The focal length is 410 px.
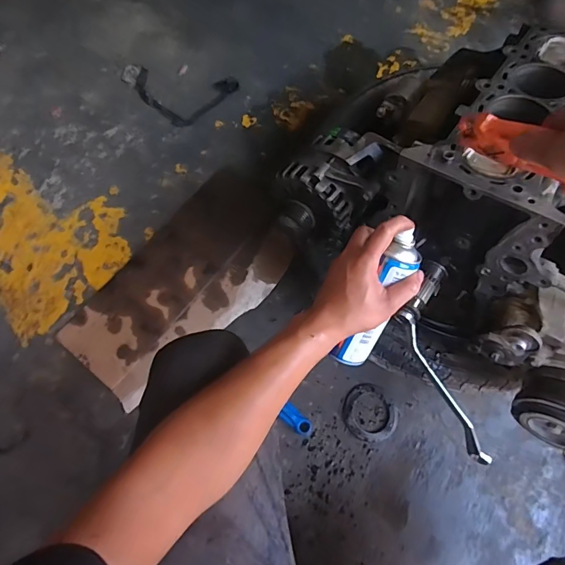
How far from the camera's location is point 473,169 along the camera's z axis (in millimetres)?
474

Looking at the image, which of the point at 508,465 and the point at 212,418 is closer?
the point at 212,418

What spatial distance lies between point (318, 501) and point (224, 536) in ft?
1.166

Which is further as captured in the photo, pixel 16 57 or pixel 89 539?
pixel 16 57

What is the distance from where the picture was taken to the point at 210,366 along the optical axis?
45.6 centimetres

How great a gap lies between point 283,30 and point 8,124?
71.9 cm

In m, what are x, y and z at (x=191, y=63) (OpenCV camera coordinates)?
(-0.230, -0.551, 1.045)

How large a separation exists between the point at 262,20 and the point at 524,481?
1205 millimetres

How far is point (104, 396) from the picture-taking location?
0.764 meters

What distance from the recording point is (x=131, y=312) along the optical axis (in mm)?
812

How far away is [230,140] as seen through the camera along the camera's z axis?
952 millimetres

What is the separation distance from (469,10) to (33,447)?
140.0 cm

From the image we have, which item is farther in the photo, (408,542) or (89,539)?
(408,542)

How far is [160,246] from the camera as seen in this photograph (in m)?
0.869

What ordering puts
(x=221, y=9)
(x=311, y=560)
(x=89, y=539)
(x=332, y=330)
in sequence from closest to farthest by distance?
(x=89, y=539) < (x=332, y=330) < (x=311, y=560) < (x=221, y=9)

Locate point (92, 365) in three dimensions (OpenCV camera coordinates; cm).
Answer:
(-36.0, 15.7, 78.7)

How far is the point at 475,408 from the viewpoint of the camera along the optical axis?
753 millimetres

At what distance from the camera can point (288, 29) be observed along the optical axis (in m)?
1.101

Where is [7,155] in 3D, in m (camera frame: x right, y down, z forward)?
(-0.624, -0.289, 0.941)

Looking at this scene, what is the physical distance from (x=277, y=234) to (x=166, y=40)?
625 millimetres

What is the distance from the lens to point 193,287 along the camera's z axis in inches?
32.75

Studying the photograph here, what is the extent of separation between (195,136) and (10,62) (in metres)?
0.484

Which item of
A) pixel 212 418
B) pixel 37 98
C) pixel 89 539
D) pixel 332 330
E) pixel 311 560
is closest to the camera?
pixel 89 539
